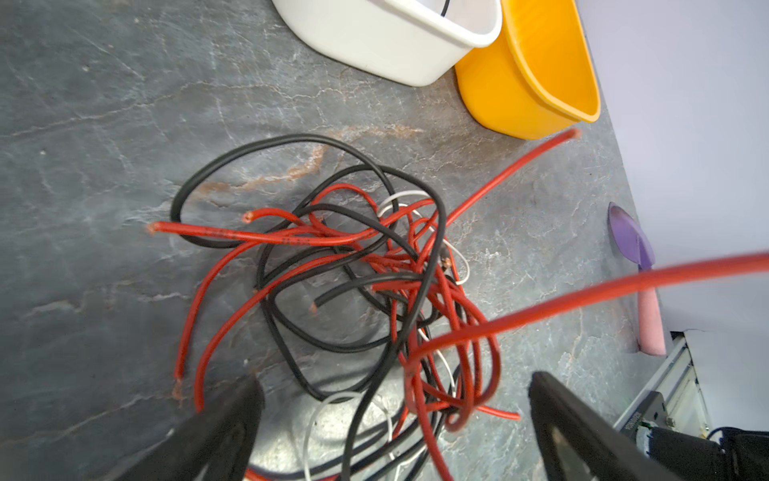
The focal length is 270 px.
Sideways direction to move the gripper away from the yellow tub near (527, 81)?
Answer:
left
which way does the white bin near (396, 39) need to move to get to the yellow tub near (527, 81)? left or right?
Answer:
right
